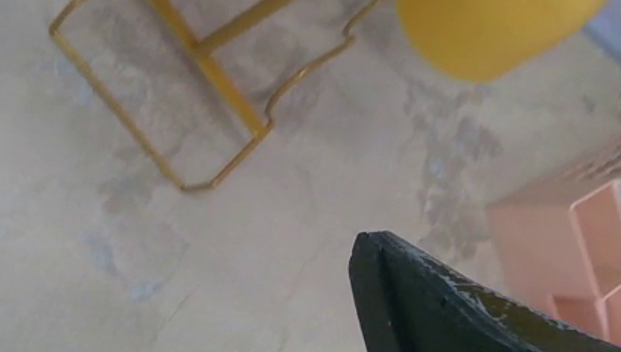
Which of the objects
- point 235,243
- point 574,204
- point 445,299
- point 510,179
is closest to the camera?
point 445,299

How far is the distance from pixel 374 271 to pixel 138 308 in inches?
12.87

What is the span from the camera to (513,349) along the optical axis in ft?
0.29

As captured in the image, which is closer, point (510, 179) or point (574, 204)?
point (574, 204)

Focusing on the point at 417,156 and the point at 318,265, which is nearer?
the point at 318,265

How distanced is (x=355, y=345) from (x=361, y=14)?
0.28 meters

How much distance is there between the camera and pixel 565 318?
618mm

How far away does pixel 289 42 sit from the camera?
0.52m

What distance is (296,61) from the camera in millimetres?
524

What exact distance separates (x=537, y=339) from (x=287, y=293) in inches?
16.56

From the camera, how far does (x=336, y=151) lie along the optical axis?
54.1cm

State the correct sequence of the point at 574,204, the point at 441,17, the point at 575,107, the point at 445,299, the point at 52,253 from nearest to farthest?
the point at 445,299, the point at 441,17, the point at 52,253, the point at 574,204, the point at 575,107

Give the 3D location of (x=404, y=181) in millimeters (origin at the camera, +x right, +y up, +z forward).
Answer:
(79, -4, 581)

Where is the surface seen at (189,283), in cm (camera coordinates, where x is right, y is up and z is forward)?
(-8.8, -7.8, 45.8)

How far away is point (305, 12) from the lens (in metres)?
0.53

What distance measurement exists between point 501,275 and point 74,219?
1.341 ft

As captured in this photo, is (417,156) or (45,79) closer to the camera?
(45,79)

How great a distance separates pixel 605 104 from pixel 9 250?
644 mm

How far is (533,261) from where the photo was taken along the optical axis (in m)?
0.61

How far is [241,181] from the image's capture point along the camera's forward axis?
0.49m

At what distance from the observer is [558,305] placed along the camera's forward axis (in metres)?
0.61

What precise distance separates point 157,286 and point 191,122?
4.81 inches

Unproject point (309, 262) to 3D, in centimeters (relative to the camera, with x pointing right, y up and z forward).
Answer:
(-0.3, -6.8, 51.8)
